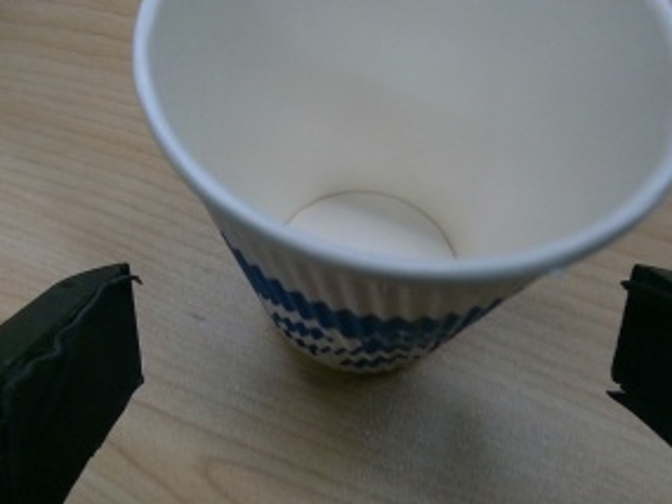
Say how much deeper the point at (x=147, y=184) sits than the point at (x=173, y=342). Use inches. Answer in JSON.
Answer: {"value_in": 0.9}
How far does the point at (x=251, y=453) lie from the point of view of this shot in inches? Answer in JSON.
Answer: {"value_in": 5.2}
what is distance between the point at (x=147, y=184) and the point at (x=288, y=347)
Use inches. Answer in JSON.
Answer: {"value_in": 2.9}
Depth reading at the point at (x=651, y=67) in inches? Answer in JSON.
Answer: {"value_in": 3.1}
